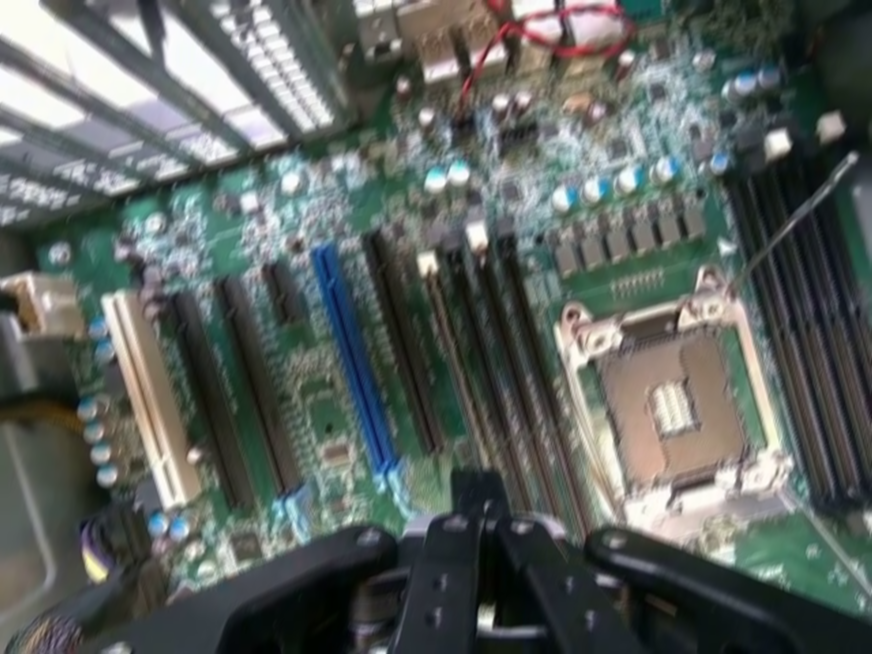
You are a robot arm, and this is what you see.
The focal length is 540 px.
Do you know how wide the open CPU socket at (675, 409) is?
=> 3.0 inches
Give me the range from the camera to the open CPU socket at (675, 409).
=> 8.4 inches
